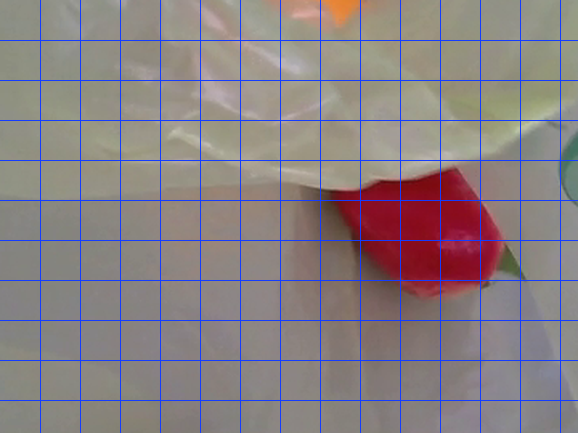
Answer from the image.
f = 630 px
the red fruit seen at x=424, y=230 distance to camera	23 centimeters
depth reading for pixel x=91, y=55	21 centimeters
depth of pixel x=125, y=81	21 centimeters
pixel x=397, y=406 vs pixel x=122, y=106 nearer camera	pixel x=122, y=106
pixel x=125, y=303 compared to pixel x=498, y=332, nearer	pixel x=125, y=303
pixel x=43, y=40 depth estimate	20 centimeters
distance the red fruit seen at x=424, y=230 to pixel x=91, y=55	13 centimeters
